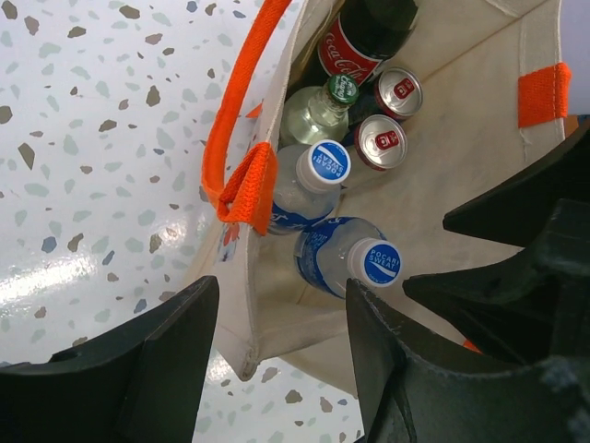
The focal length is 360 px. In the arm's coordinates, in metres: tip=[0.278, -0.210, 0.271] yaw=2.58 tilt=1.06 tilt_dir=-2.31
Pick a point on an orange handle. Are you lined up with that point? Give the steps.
Orange handle: at (244, 200)
Going straight down, the gripper lands at: (216, 290)
Gap right in the image ≈ -0.015 m (as if seen from straight overhead; perspective puts the point's pixel right of the landing spot)
Gap up in the image ≈ 0.035 m
Image right, in the arm's axes = (cos(yaw), sin(yaw)) = (cos(2.58), sin(2.58)) = (-0.846, 0.533)
Image up, in the arm's axes = (-sin(yaw), cos(yaw)) = (-0.533, -0.846)
Move = gap right · image right + gap up · image up = -0.015 · (-0.846, 0.533) + 0.035 · (-0.533, -0.846) = (-0.006, -0.038) m
Goal = tip + move = (0.278, -0.210) + (-0.006, -0.038) = (0.272, -0.248) m
Length of the move = √((-0.006)² + (-0.038)²) = 0.038 m
Lined up (within 0.02 m)? 0.038 ≥ 0.02, so no
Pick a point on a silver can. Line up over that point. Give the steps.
Silver can: at (375, 145)
Going straight down, the gripper lands at: (216, 290)
Gap right in the image ≈ 0.123 m
Gap up in the image ≈ 0.129 m
Image right, in the arm's axes = (cos(yaw), sin(yaw)) = (cos(2.58), sin(2.58)) = (-0.846, 0.533)
Image up, in the arm's axes = (-sin(yaw), cos(yaw)) = (-0.533, -0.846)
Move = gap right · image right + gap up · image up = 0.123 · (-0.846, 0.533) + 0.129 · (-0.533, -0.846) = (-0.173, -0.044) m
Goal = tip + move = (0.278, -0.210) + (-0.173, -0.044) = (0.105, -0.254) m
Length of the move = √((-0.173)² + (-0.044)²) = 0.179 m
Lined up to begin with (within 0.02 m)? 0.179 ≥ 0.02, so no
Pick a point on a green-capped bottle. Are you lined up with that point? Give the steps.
Green-capped bottle: at (314, 114)
Going straight down, the gripper lands at: (216, 290)
Gap right in the image ≈ 0.060 m
Gap up in the image ≈ 0.144 m
Image right, in the arm's axes = (cos(yaw), sin(yaw)) = (cos(2.58), sin(2.58)) = (-0.846, 0.533)
Image up, in the arm's axes = (-sin(yaw), cos(yaw)) = (-0.533, -0.846)
Move = gap right · image right + gap up · image up = 0.060 · (-0.846, 0.533) + 0.144 · (-0.533, -0.846) = (-0.128, -0.090) m
Goal = tip + move = (0.278, -0.210) + (-0.128, -0.090) = (0.150, -0.300) m
Length of the move = √((-0.128)² + (-0.090)²) = 0.156 m
Lined up (within 0.02 m)? 0.156 ≥ 0.02, so no
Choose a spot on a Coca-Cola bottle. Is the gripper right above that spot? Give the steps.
Coca-Cola bottle: at (370, 29)
Going straight down, the gripper lands at: (216, 290)
Gap right in the image ≈ 0.086 m
Gap up in the image ≈ 0.194 m
Image right, in the arm's axes = (cos(yaw), sin(yaw)) = (cos(2.58), sin(2.58)) = (-0.846, 0.533)
Image up, in the arm's axes = (-sin(yaw), cos(yaw)) = (-0.533, -0.846)
Move = gap right · image right + gap up · image up = 0.086 · (-0.846, 0.533) + 0.194 · (-0.533, -0.846) = (-0.176, -0.118) m
Goal = tip + move = (0.278, -0.210) + (-0.176, -0.118) = (0.102, -0.328) m
Length of the move = √((-0.176)² + (-0.118)²) = 0.212 m
Lined up (within 0.02 m)? 0.212 ≥ 0.02, so no
